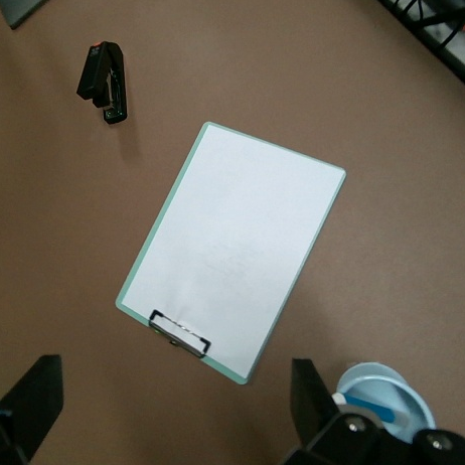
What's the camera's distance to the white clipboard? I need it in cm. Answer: 52.7
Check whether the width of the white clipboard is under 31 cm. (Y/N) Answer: Y
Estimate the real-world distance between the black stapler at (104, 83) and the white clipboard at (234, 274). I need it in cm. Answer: 35.1
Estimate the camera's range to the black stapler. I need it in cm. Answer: 59.6
